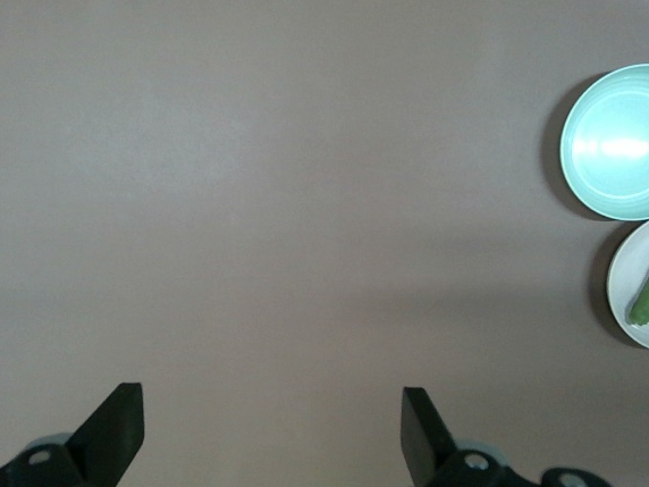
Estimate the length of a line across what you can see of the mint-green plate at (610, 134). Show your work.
True size ≈ 18.9 cm
Opposite edges: (610, 73), (610, 217)
Apparent size = 217 - 73 = 144 px
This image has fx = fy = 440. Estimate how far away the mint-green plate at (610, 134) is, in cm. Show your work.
Depth = focal length * true size / apparent size = 440 * 18.9 / 144 = 57.8 cm
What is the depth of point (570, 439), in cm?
64.4
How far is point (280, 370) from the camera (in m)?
0.64
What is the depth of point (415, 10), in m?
0.58
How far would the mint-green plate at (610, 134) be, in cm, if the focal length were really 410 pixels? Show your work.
Depth = focal length * true size / apparent size = 410 * 18.9 / 144 = 53.8 cm
